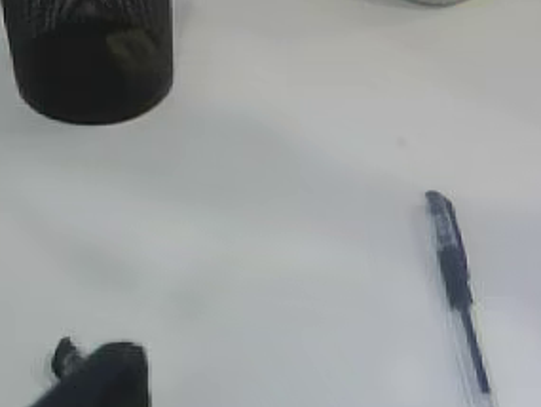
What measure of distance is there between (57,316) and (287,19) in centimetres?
23.9

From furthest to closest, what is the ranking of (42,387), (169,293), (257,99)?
(257,99) → (169,293) → (42,387)

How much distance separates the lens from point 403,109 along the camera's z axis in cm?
50.4

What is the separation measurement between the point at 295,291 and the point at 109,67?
14.5cm

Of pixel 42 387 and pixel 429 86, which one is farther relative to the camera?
pixel 429 86

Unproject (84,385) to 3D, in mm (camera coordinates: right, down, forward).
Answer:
(-20, 20, 107)

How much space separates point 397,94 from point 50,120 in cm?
18.4

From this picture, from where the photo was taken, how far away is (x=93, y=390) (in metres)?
0.105

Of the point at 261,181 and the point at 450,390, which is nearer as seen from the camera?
the point at 450,390

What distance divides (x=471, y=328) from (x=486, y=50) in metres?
0.208

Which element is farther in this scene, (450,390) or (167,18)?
(167,18)

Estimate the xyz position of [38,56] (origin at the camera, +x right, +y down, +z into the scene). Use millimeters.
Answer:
(-110, -71, 458)

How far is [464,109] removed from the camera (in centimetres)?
50.6

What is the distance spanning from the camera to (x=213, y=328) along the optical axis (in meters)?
0.401

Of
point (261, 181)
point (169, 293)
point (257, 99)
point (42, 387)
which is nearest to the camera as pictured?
point (42, 387)

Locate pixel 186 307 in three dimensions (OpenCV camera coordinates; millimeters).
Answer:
(-35, 44, 407)

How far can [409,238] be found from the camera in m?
0.439

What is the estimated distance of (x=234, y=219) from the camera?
1.453 ft

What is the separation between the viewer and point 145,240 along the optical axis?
1.416 ft

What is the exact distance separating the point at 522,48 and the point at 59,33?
27.1 cm

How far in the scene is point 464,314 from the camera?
16.04 inches

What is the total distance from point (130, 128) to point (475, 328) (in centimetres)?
20.1

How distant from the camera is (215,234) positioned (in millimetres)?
436
